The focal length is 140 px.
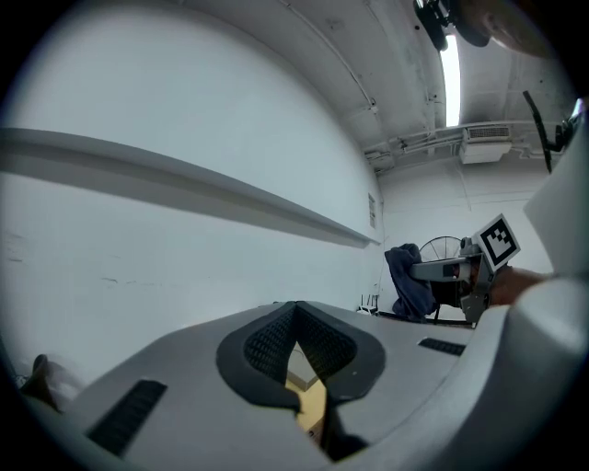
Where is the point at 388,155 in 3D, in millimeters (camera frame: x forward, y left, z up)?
(2128, -1786, 1552)

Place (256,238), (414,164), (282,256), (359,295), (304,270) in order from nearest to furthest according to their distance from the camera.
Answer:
1. (256,238)
2. (282,256)
3. (304,270)
4. (359,295)
5. (414,164)

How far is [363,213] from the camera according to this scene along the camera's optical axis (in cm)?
174.5

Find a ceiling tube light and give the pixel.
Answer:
[450, 74]

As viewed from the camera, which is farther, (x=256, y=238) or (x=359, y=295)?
(x=359, y=295)

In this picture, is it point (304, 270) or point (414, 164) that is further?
point (414, 164)

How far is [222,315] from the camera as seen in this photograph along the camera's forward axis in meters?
0.62

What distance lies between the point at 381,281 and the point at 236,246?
8.836ft

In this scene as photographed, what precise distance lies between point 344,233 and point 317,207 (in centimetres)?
81.0

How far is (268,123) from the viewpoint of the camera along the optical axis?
703mm

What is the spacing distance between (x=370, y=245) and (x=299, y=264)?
1.88m

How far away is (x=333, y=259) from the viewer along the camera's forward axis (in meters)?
1.43

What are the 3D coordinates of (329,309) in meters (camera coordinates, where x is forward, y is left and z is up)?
(0.092, -0.025, -0.053)

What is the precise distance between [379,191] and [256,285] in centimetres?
309.5

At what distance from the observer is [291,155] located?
0.83 m

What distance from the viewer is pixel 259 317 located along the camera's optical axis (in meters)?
0.08

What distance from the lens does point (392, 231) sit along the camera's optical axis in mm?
2420

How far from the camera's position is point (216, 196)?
2.136 ft
